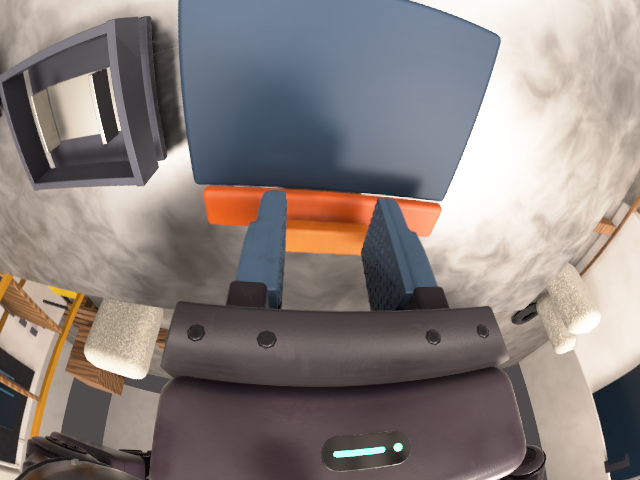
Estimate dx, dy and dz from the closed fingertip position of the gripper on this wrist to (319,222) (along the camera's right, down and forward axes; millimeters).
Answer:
(-4, -2, 19)

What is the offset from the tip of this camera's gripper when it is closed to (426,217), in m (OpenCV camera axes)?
(0.060, -0.006, 0.022)

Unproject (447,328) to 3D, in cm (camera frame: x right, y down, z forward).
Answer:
(3.6, 2.5, 6.7)

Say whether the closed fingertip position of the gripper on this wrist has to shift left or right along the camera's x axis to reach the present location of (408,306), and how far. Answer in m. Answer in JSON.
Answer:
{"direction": "right", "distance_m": 0.026}

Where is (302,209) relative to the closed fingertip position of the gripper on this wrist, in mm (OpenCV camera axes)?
(-13, -9, 15)

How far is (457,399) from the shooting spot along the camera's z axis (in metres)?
0.051

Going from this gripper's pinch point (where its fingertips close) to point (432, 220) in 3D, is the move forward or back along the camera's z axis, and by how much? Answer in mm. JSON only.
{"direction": "forward", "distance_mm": 23}

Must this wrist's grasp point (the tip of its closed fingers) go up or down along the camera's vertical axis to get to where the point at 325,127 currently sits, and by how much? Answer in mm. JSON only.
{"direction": "up", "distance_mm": 53}

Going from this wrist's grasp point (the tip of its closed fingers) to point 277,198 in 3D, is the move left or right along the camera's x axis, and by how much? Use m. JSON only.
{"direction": "left", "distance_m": 0.021}

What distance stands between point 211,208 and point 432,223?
0.131 metres

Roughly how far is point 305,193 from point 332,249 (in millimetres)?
36

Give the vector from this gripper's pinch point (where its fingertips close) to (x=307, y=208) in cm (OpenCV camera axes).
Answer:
(-1.1, -1.0, 1.5)

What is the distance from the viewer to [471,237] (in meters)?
0.307

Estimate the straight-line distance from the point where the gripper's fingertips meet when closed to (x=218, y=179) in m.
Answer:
0.077

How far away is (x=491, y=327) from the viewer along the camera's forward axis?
0.220 ft

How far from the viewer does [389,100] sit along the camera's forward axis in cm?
12.5

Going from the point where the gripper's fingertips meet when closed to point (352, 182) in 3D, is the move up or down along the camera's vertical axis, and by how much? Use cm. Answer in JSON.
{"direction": "up", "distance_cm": 2.8}

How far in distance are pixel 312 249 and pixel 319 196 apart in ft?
0.103

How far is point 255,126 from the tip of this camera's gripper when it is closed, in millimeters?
66

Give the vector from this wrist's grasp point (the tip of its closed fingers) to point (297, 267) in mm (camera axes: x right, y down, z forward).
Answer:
(-32, 42, 202)
